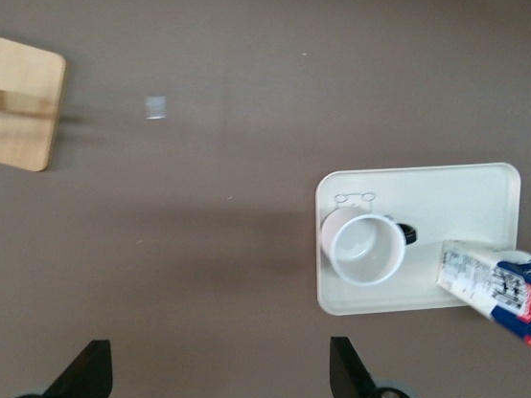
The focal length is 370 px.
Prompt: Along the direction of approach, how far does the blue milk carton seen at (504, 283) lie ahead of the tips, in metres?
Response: Approximately 0.289 m

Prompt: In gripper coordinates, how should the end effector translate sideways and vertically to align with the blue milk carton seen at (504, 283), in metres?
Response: 0.330 m right, then 0.058 m down

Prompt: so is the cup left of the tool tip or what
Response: No

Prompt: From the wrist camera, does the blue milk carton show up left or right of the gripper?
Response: Right

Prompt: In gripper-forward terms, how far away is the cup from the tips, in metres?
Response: Approximately 0.396 m

